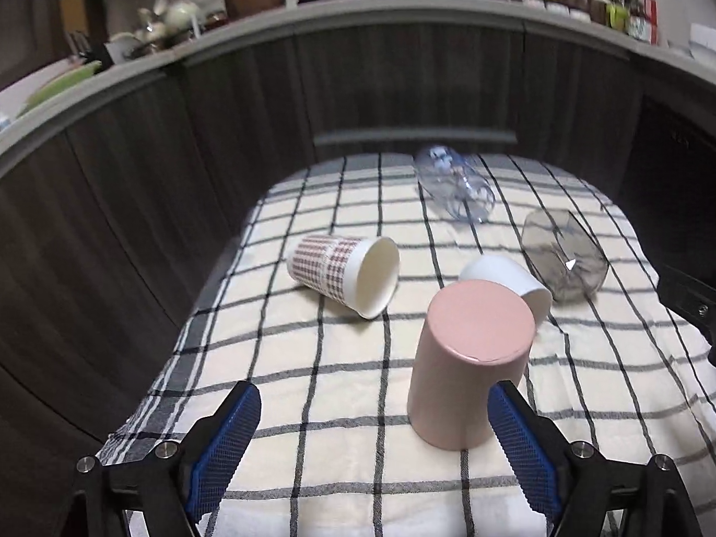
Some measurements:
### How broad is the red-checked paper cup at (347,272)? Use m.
Roughly 0.061 m.

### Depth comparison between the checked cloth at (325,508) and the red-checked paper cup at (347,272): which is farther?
The red-checked paper cup sits farther back.

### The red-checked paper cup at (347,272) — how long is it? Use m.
Approximately 0.104 m.

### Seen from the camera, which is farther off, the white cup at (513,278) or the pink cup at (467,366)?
The white cup.

